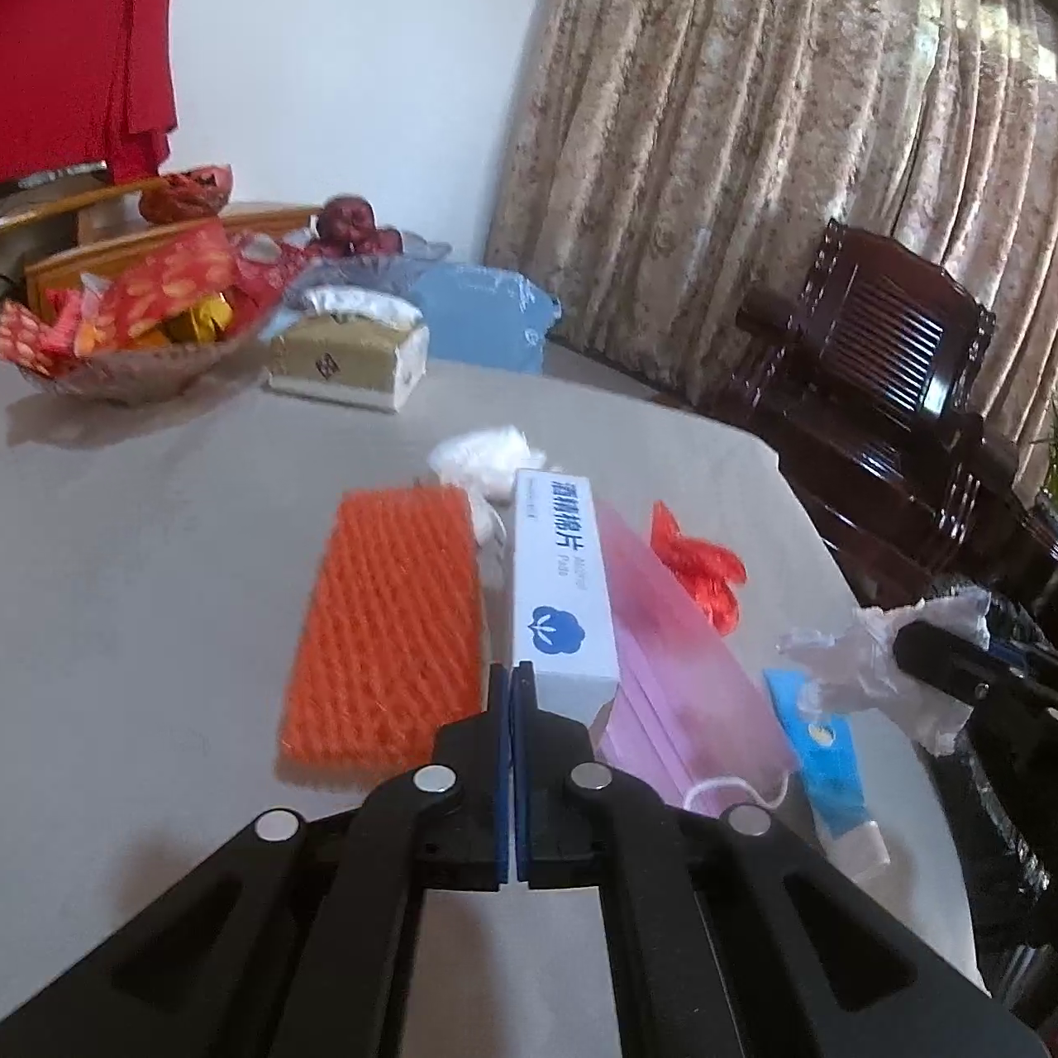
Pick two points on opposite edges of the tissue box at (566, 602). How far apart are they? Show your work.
Physical span: about 2.9 cm
Endpoints: (512, 602), (608, 602)
Apparent span = 608 - 512 = 96 px
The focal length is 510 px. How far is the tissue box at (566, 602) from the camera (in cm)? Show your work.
Distance = focal length * physical span / apparent span = 510 * 2.9 / 96 = 15.4 cm
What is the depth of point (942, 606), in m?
0.13
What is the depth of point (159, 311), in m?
0.27
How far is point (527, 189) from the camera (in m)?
1.94
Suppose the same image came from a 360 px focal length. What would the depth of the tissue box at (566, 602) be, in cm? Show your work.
Distance = focal length * physical span / apparent span = 360 * 2.9 / 96 = 10.9 cm
